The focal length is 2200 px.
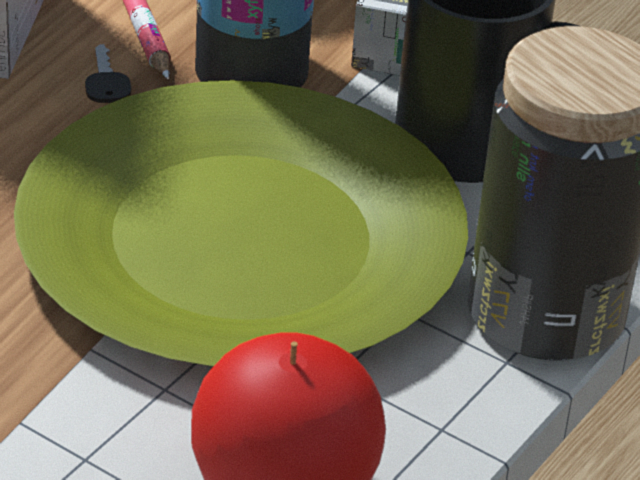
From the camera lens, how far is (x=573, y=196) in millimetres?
933

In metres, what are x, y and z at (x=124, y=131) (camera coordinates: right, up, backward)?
(-0.097, 0.054, -1.093)

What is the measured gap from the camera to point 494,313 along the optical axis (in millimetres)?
992

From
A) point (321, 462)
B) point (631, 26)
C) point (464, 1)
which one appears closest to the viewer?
point (321, 462)

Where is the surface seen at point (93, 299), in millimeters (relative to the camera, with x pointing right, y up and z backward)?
(-102, -27, -994)

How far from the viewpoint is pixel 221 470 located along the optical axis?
0.88 meters

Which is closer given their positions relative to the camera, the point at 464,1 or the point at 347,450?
the point at 347,450

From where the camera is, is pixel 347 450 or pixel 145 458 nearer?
pixel 347 450

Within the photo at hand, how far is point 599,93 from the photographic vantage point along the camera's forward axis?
3.029 feet

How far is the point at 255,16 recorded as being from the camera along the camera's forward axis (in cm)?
110.6

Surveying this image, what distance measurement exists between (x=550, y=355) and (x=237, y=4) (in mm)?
249

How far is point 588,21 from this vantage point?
278.8cm

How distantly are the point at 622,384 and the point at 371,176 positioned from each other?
1.24m

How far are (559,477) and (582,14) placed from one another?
828mm

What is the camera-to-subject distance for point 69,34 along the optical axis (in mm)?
1177

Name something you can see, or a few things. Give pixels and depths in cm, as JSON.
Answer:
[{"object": "plate", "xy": [239, 220], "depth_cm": 105.8}]

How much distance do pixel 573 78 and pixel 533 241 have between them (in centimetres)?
7.4

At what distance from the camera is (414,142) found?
1.09 m
